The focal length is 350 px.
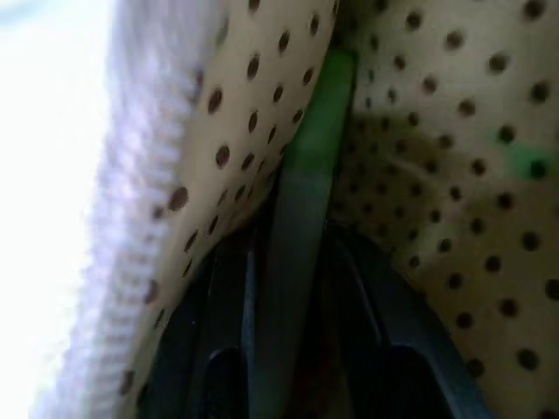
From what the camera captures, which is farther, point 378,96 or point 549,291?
point 378,96

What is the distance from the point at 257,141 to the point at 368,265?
38 mm

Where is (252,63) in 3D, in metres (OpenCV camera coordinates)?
(-0.004, -0.026, 0.061)

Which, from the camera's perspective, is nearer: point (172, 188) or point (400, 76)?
point (172, 188)

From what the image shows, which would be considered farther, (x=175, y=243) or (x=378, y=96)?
(x=378, y=96)

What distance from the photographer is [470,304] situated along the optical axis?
0.072 meters

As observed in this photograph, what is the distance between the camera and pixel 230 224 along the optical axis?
8.4 cm

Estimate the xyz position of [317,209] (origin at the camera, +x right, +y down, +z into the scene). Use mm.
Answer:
(11, 0, 91)

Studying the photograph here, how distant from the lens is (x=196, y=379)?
0.182ft

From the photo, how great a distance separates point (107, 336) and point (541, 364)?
3.03 inches

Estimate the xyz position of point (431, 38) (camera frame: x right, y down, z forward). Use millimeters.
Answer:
(35, -38, 76)

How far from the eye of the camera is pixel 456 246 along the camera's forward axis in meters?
0.078

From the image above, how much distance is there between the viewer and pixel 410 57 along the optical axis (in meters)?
0.081

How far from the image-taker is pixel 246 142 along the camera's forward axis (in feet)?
0.237

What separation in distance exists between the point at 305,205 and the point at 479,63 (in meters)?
0.049

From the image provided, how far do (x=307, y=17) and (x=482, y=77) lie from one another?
0.124 feet

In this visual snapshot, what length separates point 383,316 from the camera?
64 mm

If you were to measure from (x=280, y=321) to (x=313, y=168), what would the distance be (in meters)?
0.041

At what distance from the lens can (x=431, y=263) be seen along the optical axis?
0.269ft

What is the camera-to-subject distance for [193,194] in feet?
0.207
